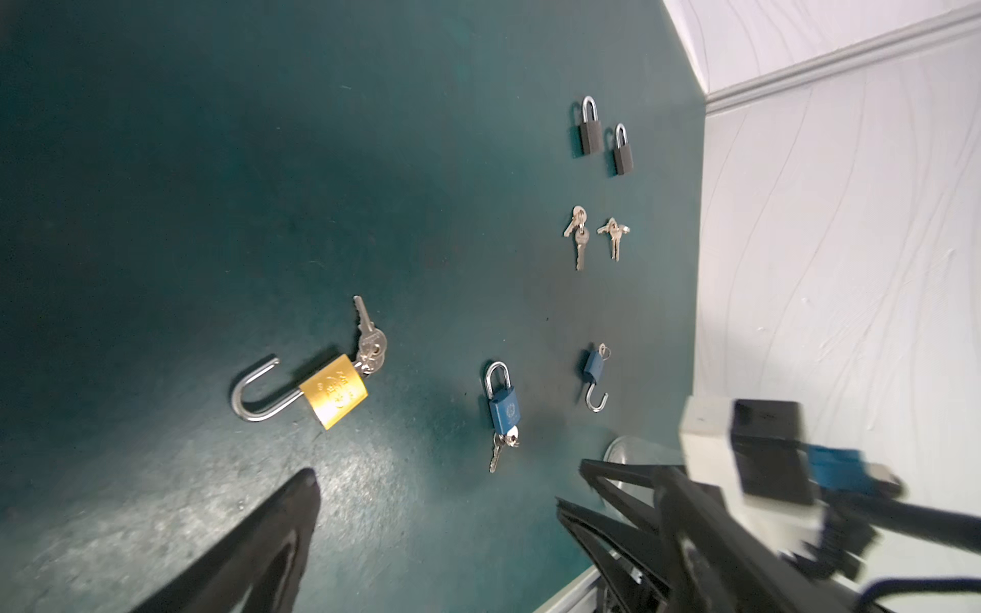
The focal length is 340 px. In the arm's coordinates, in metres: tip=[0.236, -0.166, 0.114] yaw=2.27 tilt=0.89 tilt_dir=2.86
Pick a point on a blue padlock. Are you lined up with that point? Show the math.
Blue padlock: pixel (506, 411)
Going straight down, the gripper lands at: (329, 407)
Error right in the image ≈ 0.127 m
Error up in the image ≈ -0.032 m
Image right, in the arm's axes = (cos(yaw), sin(yaw)) = (cos(2.27), sin(2.27)) = (-0.644, 0.765)
Image up, in the arm's axes = (-sin(yaw), cos(yaw)) = (-0.765, -0.644)
Move = error right × image right + error up × image up = 0.127 × (-0.644, 0.765) + (-0.032) × (-0.765, -0.644) = (-0.057, 0.118) m
Target = tip + move = (0.236, -0.166) + (-0.057, 0.118) = (0.179, -0.048) m
Distance to move = √((-0.057)² + 0.118²) = 0.131 m
Lined up (within 0.02 m)? 0.131 ≥ 0.02, so no
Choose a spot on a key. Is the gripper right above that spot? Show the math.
Key: pixel (580, 233)
Going straight down, the gripper lands at: (329, 407)
Error right in the image ≈ 0.247 m
Error up in the image ≈ 0.104 m
Image right, in the arm's axes = (cos(yaw), sin(yaw)) = (cos(2.27), sin(2.27)) = (-0.644, 0.765)
Image up, in the arm's axes = (-sin(yaw), cos(yaw)) = (-0.765, -0.644)
Move = error right × image right + error up × image up = 0.247 × (-0.644, 0.765) + 0.104 × (-0.765, -0.644) = (-0.239, 0.122) m
Target = tip + move = (0.236, -0.166) + (-0.239, 0.122) = (-0.003, -0.044) m
Distance to move = √((-0.239)² + 0.122²) = 0.268 m
Lined up (within 0.02 m)? 0.268 ≥ 0.02, so no
